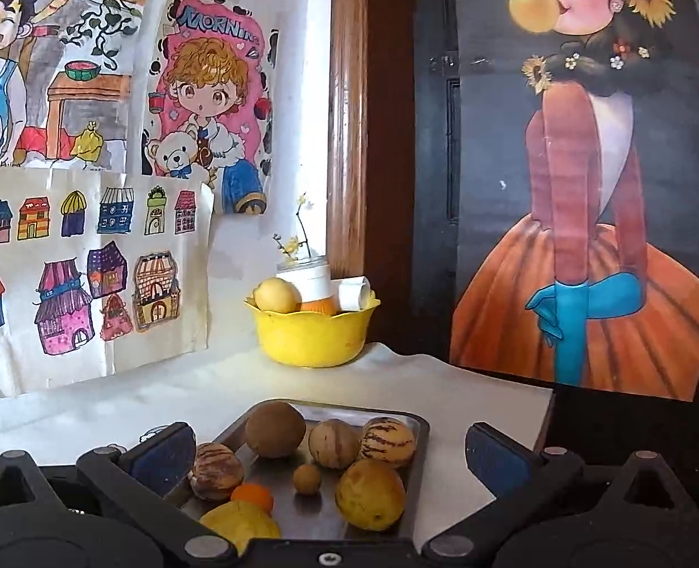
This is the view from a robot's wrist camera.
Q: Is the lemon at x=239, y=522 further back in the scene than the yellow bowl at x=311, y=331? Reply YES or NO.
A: NO
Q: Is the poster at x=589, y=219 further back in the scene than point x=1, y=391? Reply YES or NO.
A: YES
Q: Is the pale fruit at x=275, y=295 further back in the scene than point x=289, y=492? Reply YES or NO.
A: YES
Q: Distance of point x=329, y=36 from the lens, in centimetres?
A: 71.9 centimetres
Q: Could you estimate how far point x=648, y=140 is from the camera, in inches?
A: 26.2 inches
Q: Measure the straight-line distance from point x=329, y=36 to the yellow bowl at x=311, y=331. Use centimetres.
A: 57.1 centimetres
